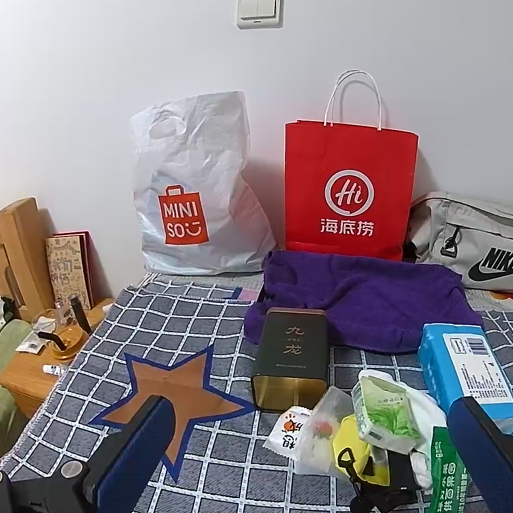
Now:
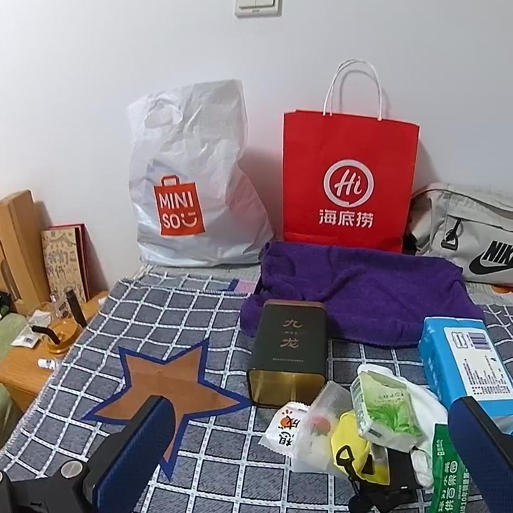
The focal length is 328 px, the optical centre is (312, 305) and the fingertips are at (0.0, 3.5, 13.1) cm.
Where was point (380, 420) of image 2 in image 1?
[380, 423]
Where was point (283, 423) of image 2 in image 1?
[286, 427]
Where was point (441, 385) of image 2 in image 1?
[440, 389]
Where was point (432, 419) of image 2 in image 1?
[431, 422]
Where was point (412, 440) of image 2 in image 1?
[411, 443]
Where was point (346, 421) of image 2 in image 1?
[347, 425]
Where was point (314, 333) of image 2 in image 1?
[316, 340]
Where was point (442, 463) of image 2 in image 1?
[440, 465]
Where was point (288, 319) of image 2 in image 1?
[291, 327]
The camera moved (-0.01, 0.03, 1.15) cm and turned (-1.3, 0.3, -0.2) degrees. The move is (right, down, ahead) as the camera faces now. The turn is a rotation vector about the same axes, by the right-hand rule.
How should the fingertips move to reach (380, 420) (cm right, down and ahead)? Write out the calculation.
Match in image 1: (380, 423)
Lens distortion: small
With the camera's turn undone = (380, 423) rotated by (1.3, -0.3, 0.2) degrees = (377, 415)
Shift in y = 415 - 420 = -5 px, too small to triangulate
Estimated depth ~ 24.5 cm
Right of the camera ~ 5.4 cm
Down from the camera ~ 9.1 cm
Offset = (right, down, depth) - fingertips = (5.4, 9.1, 24.5) - (0.0, 3.5, 13.1) = (5.4, 5.6, 11.4) cm
Between the fingers? no
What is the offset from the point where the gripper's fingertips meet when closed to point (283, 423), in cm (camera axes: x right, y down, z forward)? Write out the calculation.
Match in image 1: (286, 427)
Lens distortion: small
With the camera's turn undone = (286, 427) rotated by (1.3, -0.3, 0.2) degrees = (284, 419)
Shift in y = 419 - 423 = -4 px, too small to triangulate
Estimated depth ~ 29.5 cm
Right of the camera ~ -2.8 cm
Down from the camera ~ 11.2 cm
Offset = (right, down, depth) - fingertips = (-2.8, 11.2, 29.5) - (0.0, 3.5, 13.1) = (-2.8, 7.7, 16.4) cm
Between the fingers? no
